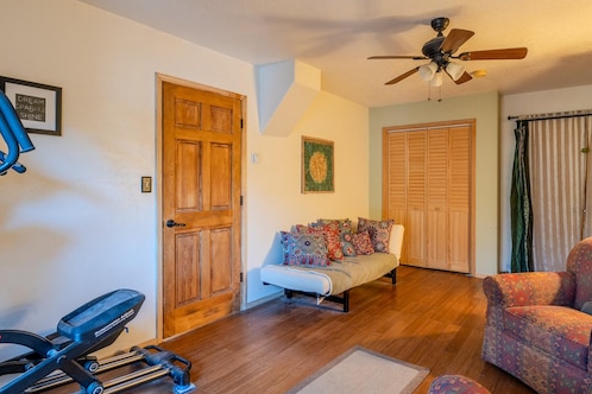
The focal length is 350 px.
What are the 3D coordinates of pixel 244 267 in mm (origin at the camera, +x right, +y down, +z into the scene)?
(-514, 713, 3582)

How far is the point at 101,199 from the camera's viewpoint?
2544 millimetres

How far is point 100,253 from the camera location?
255cm

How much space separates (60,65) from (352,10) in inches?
77.7

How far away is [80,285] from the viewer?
2453mm

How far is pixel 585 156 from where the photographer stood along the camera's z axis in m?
4.02

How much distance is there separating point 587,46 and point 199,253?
12.9 ft

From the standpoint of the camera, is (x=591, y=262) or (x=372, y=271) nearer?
(x=591, y=262)

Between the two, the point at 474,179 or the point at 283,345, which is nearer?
the point at 283,345

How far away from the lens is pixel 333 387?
7.21 ft

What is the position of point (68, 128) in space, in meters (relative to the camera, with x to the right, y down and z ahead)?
(-1.50, -0.46, 2.36)

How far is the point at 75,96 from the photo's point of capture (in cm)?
240

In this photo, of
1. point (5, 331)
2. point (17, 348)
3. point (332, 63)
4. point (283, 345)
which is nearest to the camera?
point (5, 331)

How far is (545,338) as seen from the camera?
198cm

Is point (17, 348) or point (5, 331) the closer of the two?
point (5, 331)

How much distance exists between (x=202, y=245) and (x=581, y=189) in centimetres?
449

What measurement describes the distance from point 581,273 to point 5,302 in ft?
12.3

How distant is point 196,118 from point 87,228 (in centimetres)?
124

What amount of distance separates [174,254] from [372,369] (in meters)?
1.80

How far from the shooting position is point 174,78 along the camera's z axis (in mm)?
2924

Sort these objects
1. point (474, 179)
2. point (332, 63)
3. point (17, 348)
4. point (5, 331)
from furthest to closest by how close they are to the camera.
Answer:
point (474, 179), point (332, 63), point (17, 348), point (5, 331)

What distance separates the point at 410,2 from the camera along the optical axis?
86.7 inches

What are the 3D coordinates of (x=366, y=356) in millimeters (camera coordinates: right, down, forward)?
(529, 1175, 2571)
